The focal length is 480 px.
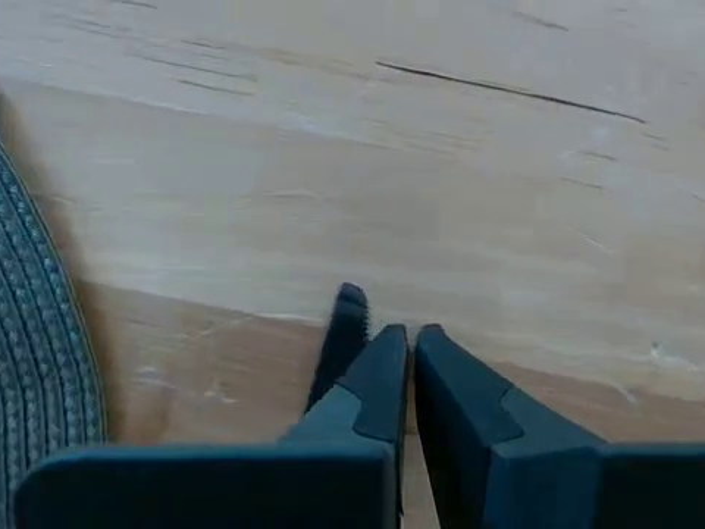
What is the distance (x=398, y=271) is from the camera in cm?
10.9

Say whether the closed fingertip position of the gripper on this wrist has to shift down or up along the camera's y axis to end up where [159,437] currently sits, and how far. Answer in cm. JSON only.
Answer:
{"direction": "down", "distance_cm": 2.3}

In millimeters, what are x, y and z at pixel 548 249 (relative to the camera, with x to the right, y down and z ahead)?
(44, -4, 106)

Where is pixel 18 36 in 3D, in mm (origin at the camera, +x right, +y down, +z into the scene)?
(-79, -54, 114)

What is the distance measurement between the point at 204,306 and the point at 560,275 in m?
0.083

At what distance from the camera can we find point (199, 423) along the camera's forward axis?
0.377ft

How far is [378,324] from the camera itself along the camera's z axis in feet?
0.362

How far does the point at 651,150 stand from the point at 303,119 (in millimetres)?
78

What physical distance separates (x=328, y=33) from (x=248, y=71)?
0.020m

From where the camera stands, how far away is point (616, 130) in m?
0.104

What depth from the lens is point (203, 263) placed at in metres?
0.113

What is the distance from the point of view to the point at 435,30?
0.106 metres

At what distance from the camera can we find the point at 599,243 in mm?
105

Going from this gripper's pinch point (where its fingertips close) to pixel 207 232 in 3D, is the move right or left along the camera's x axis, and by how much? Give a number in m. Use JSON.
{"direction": "left", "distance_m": 0.048}

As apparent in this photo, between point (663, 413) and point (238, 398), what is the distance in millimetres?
99

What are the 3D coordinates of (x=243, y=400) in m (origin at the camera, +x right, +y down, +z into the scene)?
(-0.026, 0.032, 0.114)

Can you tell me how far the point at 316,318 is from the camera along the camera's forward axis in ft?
0.366

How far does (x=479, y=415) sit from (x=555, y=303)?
0.052 m

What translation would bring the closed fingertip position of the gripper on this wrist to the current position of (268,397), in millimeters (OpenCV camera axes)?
(-34, 13, 5)

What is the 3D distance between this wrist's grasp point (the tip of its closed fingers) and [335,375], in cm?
2.0

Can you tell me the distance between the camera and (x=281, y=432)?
0.372 ft

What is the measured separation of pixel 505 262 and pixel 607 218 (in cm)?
2.5
